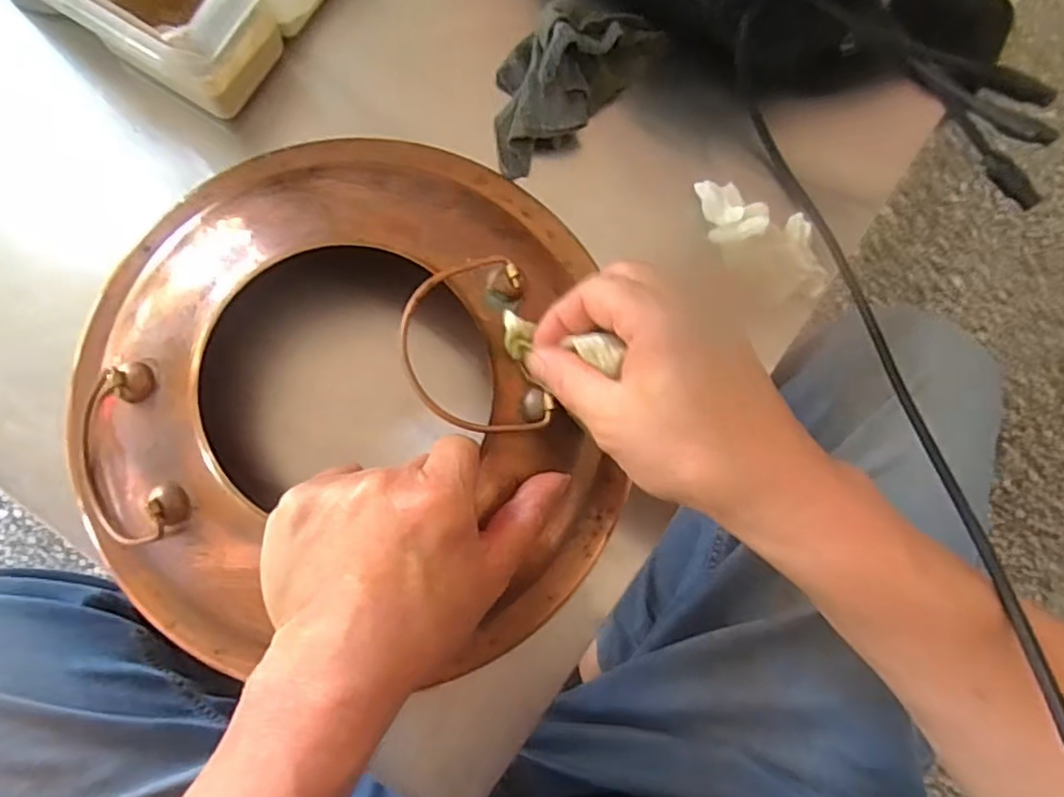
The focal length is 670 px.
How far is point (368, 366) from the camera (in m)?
0.306
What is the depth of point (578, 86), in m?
0.337
